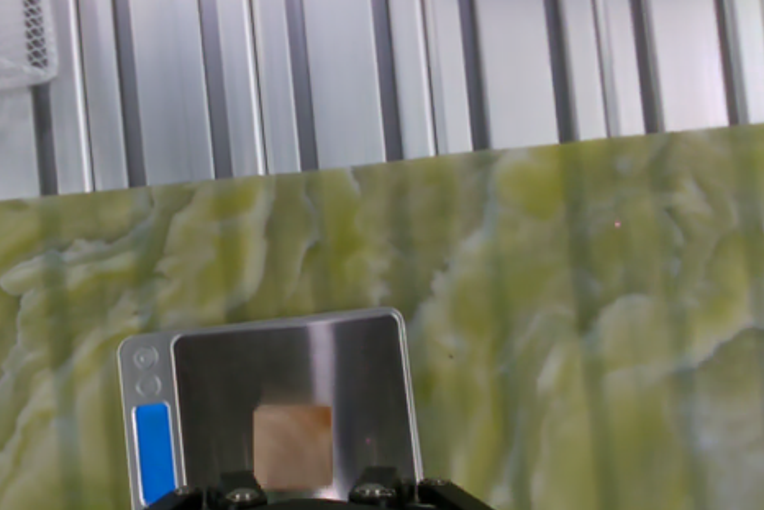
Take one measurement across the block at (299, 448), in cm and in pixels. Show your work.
Real size ≈ 3.1 cm
Opposite edges: (253, 448), (331, 448)
Apparent size = 331 - 253 = 78 px
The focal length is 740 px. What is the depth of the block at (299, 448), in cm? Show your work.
Distance = focal length × real size / apparent size = 740 × 3.1 / 78 = 29.4 cm
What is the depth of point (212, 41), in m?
0.345
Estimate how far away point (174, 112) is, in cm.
34.3
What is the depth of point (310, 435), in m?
0.294
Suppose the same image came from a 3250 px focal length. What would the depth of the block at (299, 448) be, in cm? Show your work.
Distance = focal length × real size / apparent size = 3250 × 3.1 / 78 = 129.2 cm
